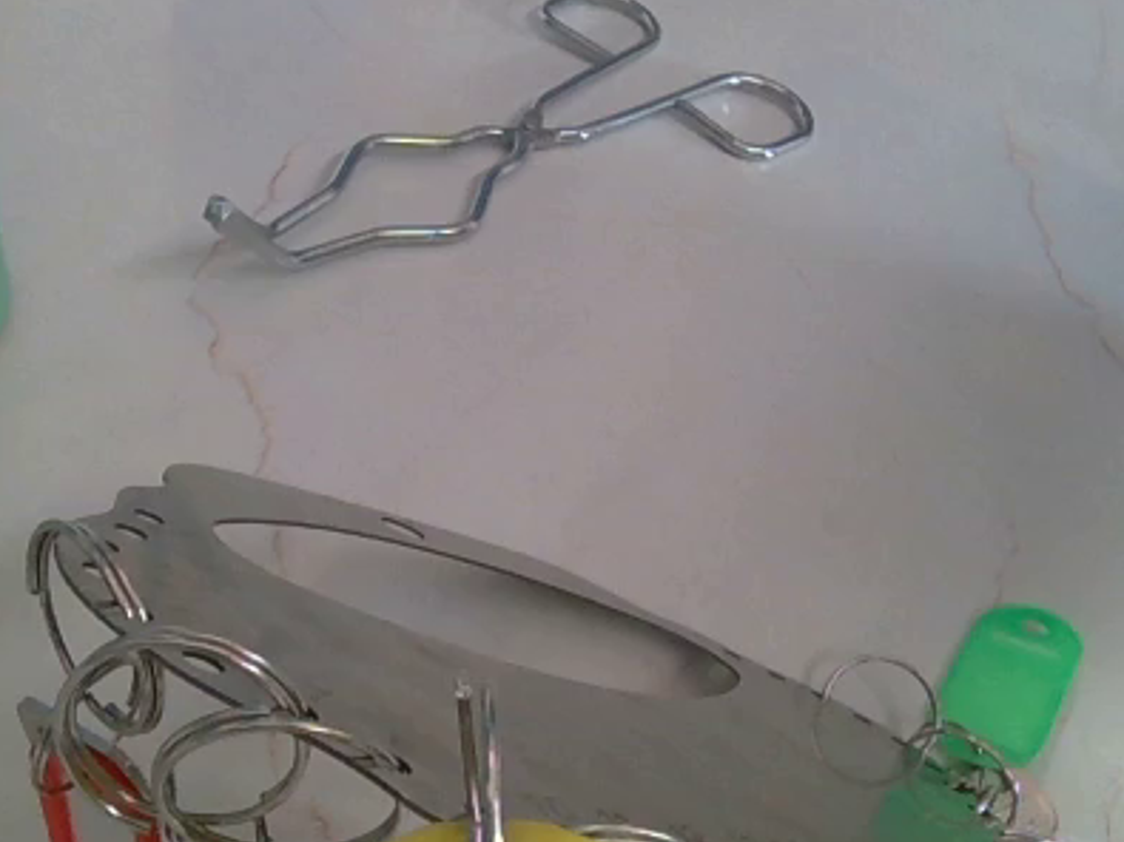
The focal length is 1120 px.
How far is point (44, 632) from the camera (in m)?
0.211
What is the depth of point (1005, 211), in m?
0.373
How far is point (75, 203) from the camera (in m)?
0.293
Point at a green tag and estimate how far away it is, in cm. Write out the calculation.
Location: (1011, 678)
Edge pixels: (960, 652), (1062, 703)
Apparent size = √((1062 - 960)² + (703 - 652)²) = 114 px
True size ≈ 2.4 cm
Depth = focal length · true size / apparent size = 1120 · 2.4 / 114 = 23.6 cm
